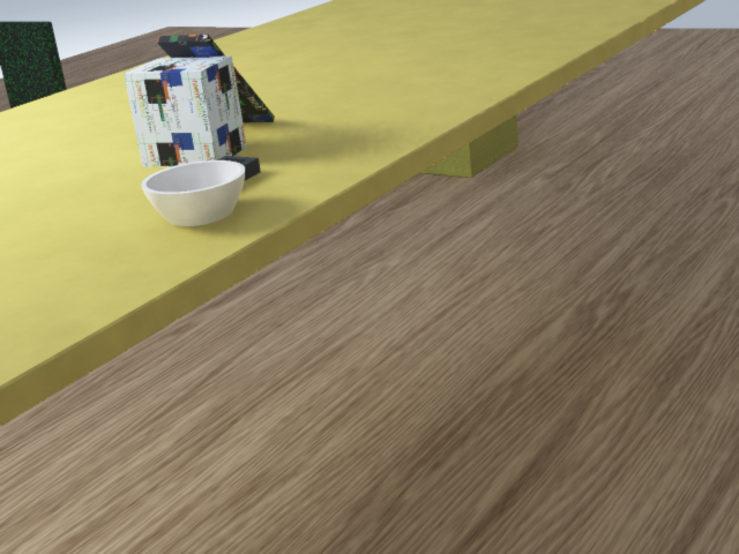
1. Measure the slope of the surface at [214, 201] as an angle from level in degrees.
67
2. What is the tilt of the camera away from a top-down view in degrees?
67
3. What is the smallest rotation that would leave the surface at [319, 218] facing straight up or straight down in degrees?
90
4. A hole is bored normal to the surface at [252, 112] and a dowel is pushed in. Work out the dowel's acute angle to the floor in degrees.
44
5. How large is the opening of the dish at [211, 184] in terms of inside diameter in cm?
9.6
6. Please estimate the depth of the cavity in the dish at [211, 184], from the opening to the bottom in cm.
3.7
